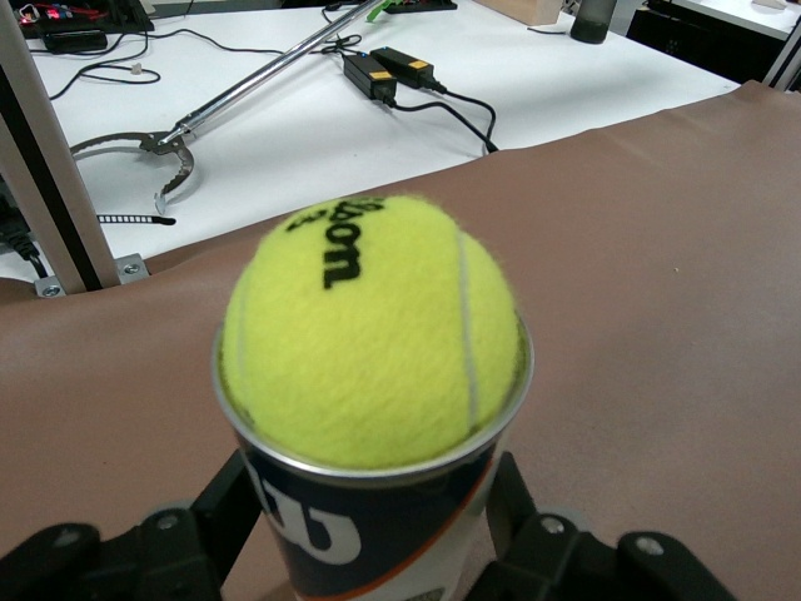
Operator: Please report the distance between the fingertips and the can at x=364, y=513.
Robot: 7 cm in a straight line.
